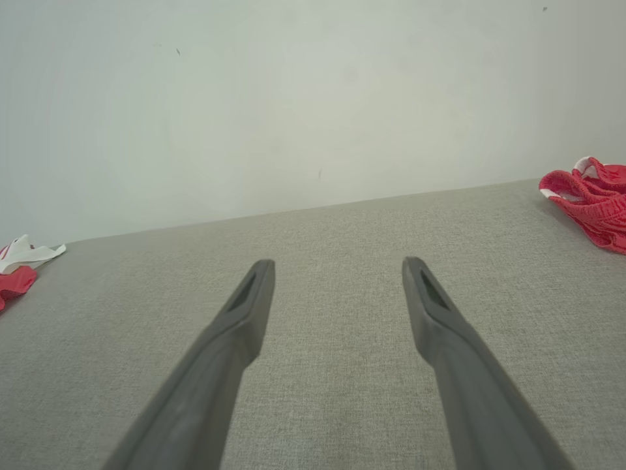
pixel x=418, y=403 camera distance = 182 millimetres
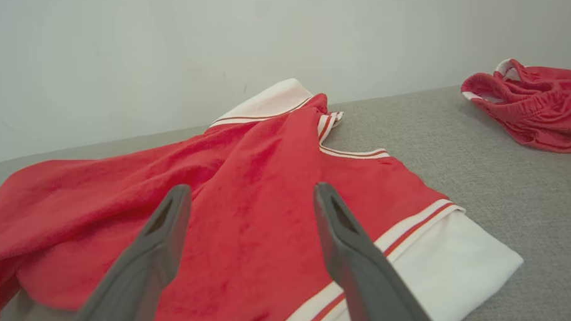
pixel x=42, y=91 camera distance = 630 millimetres
